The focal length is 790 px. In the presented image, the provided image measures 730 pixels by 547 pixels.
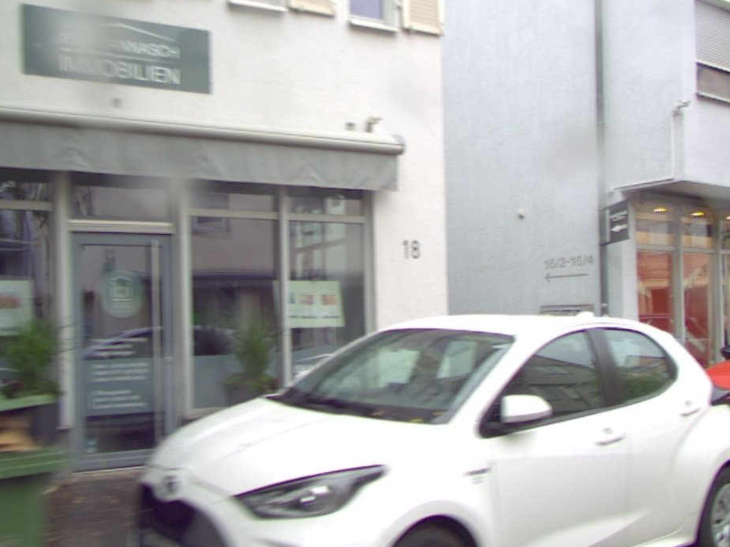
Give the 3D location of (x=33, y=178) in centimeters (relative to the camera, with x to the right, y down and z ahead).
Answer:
(-328, -91, 749)

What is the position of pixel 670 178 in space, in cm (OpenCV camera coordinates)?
(411, -123, 1147)

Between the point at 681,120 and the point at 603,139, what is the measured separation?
3.51 ft

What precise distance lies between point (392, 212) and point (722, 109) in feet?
19.0

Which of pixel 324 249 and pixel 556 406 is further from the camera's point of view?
pixel 324 249

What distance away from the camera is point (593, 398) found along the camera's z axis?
4501 mm

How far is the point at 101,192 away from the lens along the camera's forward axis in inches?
365

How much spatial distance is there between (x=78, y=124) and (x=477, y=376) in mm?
4516

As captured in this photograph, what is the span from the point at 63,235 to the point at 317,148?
2669 mm

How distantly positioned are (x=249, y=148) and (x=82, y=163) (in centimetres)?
165

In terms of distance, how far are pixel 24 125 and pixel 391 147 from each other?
3.74 meters

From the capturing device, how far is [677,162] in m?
11.4

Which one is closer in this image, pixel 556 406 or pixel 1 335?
pixel 556 406

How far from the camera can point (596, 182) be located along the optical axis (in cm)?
1233

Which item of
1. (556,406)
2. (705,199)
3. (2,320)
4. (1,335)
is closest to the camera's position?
(556,406)

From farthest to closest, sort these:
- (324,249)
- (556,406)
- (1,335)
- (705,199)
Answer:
1. (705,199)
2. (324,249)
3. (1,335)
4. (556,406)

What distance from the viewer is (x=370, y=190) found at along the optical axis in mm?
8728

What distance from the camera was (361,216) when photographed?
8672mm

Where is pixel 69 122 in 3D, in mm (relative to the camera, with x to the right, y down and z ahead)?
(-2607, -1278, 6712)

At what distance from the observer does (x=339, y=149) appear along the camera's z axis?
26.9 feet

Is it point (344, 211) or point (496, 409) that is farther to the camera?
point (344, 211)

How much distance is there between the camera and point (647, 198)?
1200 cm

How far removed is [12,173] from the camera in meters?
7.11
